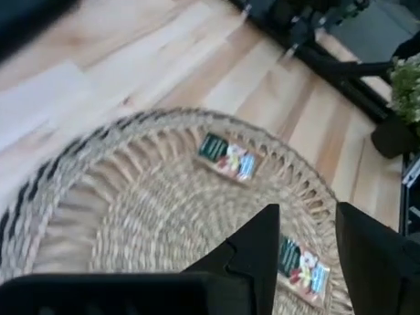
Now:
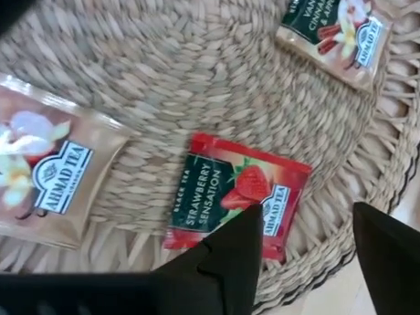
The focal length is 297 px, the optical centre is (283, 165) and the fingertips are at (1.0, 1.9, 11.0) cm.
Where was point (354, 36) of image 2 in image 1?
[309, 274]
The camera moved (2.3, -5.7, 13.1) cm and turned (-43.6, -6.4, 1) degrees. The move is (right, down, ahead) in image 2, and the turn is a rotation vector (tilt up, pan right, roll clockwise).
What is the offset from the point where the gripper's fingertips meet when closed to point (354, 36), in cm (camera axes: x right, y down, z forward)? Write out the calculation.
In image 1: (309, 274)
Lens distortion: small
Without the rotation = (309, 274) rotated by (43.6, 6.4, -1) degrees = (346, 35)
Parallax in x = 346 - 354 = -8 px, too small to triangulate
Depth by eye ≈ 18.8 cm
Right of the camera ≈ 4.6 cm
Down from the camera ≈ -8.3 cm
From the fingertips = (right, down, depth) - fingertips = (4.6, -8.3, 18.8) - (1.0, 1.9, 11.0) = (3.6, -10.2, 7.8) cm
Is that point where the fingertips would close? no
